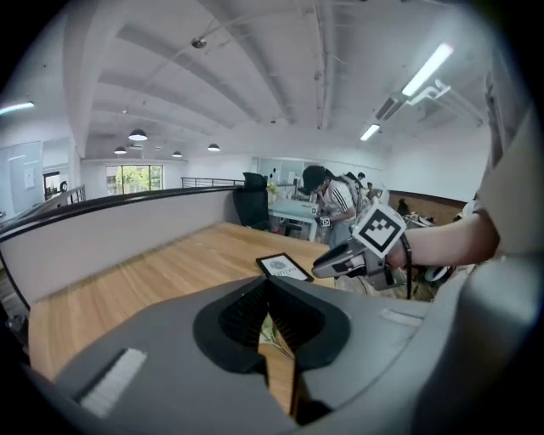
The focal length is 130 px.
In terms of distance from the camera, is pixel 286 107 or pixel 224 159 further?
pixel 224 159

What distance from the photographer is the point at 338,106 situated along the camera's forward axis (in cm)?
276.0

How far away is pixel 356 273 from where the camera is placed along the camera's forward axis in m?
0.227

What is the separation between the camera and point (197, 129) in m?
4.864

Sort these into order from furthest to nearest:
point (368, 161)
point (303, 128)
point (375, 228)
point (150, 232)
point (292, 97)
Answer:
point (303, 128), point (368, 161), point (292, 97), point (150, 232), point (375, 228)

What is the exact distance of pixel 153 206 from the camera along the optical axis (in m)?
0.496

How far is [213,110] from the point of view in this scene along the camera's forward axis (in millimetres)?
3890

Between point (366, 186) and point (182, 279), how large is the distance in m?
5.975

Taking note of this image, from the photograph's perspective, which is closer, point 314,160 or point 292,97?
point 292,97

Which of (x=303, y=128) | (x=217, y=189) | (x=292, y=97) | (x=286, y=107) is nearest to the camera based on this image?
(x=217, y=189)

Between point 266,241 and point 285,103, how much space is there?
15.113 feet

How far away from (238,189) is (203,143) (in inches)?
269.18

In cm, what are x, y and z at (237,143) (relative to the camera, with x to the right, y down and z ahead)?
(-149.4, -346.2, 555.0)

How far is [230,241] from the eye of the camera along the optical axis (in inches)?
27.77

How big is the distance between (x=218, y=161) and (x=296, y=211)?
233.78 inches

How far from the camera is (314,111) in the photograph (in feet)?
11.449

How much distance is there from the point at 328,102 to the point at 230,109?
133.18 inches

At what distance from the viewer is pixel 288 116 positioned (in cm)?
398.2

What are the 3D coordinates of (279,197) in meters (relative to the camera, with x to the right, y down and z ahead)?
(0.197, -0.349, 2.439)

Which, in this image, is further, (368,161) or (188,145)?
(188,145)

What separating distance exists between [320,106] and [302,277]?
4.316 metres

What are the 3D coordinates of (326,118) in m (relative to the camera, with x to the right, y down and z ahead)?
(1.877, -3.159, 3.367)

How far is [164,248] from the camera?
1.741 ft
